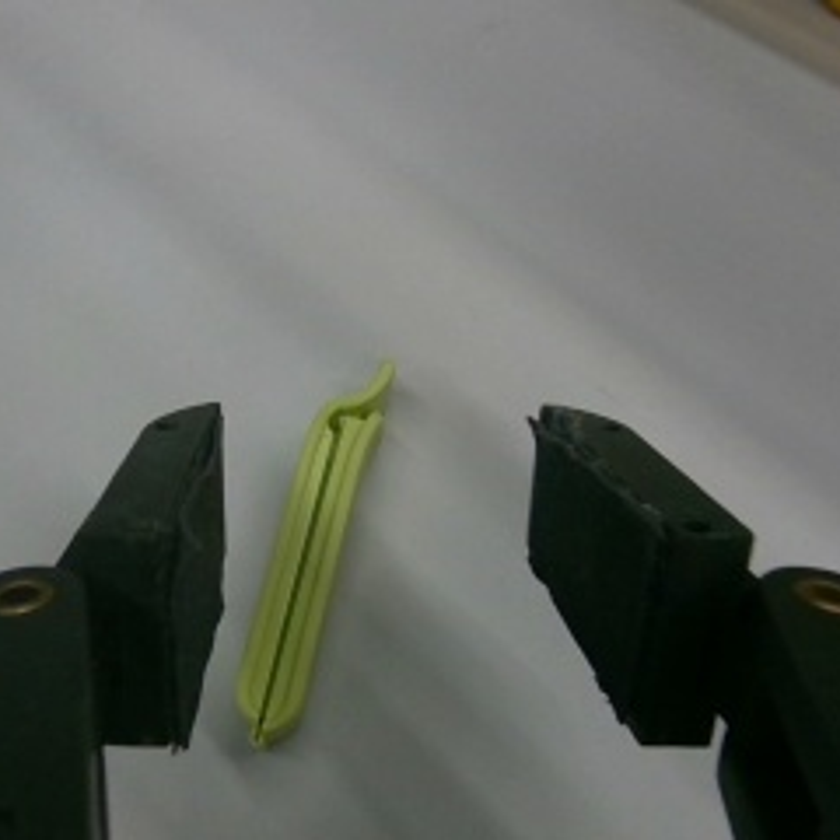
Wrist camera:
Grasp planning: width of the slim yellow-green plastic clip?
0.010 m
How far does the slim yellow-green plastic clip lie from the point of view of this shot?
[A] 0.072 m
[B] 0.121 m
B
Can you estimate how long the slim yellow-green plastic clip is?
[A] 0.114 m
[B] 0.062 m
B
